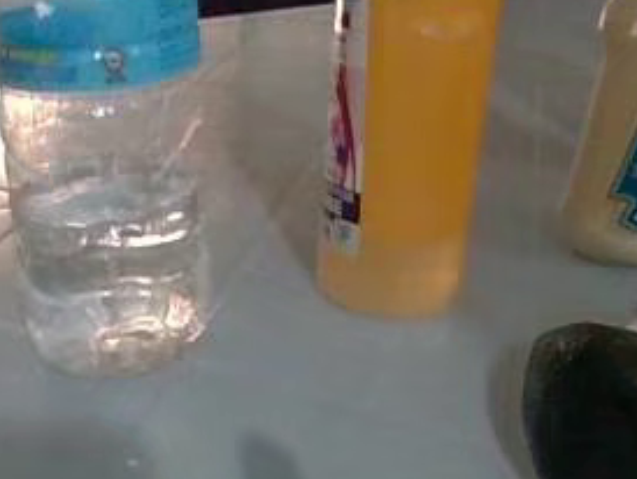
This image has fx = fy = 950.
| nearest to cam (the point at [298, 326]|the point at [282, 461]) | the point at [282, 461] |
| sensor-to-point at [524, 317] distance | 34 cm |
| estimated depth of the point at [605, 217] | 37 cm |
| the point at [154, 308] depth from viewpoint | 29 cm |
